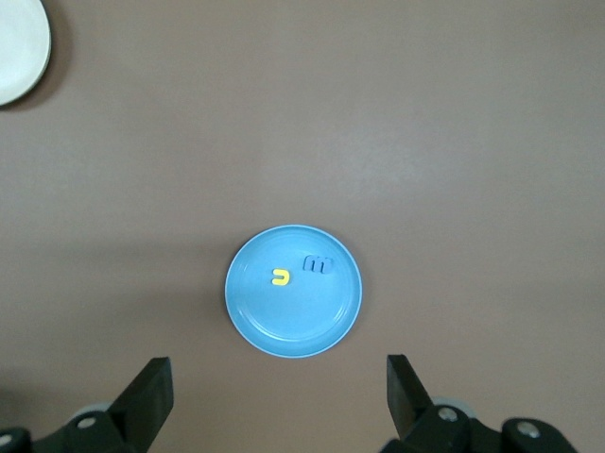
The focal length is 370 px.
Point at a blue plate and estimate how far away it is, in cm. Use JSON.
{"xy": [284, 330], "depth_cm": 55.2}
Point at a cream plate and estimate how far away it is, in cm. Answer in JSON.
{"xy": [19, 47], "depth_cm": 51.6}
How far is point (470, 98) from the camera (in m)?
0.534
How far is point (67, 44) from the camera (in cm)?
52.0
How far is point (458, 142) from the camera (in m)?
0.539
